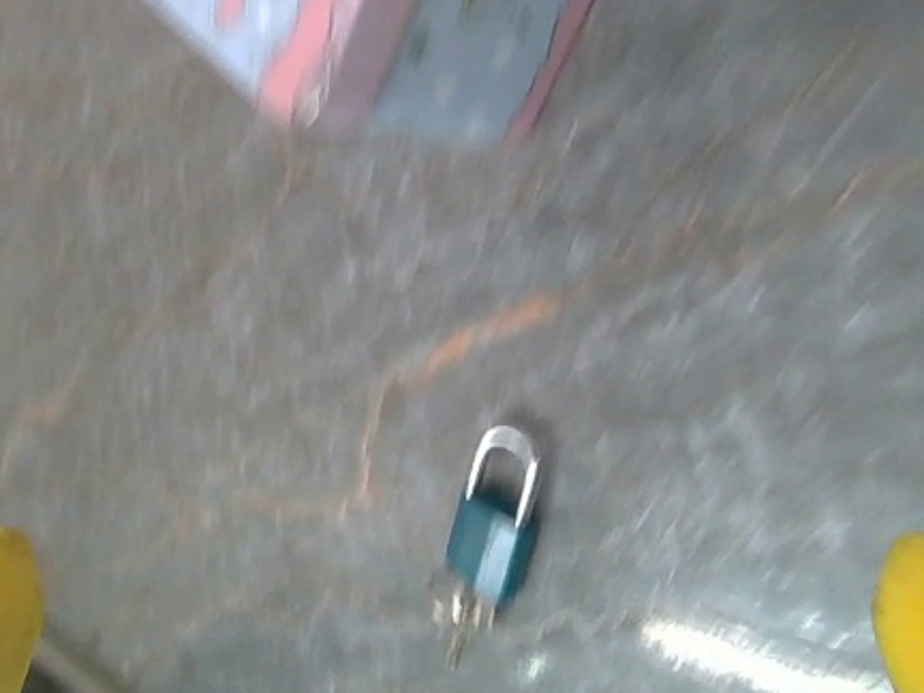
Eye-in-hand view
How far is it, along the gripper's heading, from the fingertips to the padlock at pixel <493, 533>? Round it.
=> 11 centimetres
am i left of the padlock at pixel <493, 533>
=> Yes
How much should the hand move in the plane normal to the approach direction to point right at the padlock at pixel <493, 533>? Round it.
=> 1 centimetre to the right and 10 centimetres down
